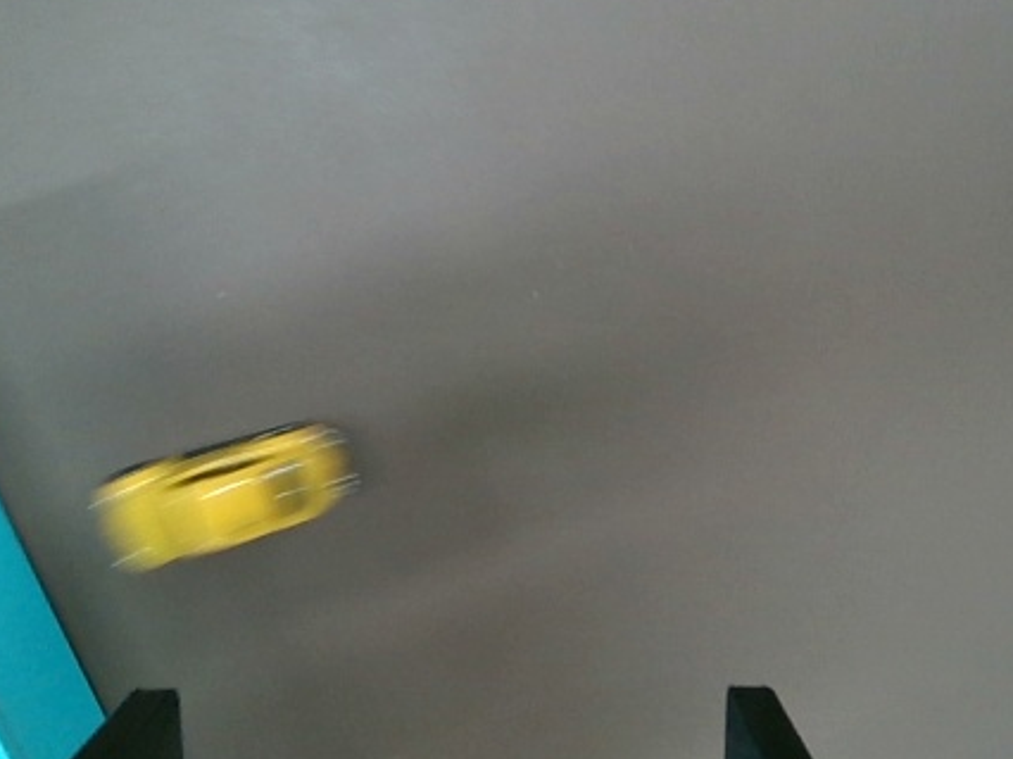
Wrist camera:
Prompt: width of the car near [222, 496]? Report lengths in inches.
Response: about 2 in

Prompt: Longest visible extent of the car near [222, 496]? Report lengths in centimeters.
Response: about 12 cm

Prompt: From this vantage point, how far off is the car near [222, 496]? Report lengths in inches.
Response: about 16 in

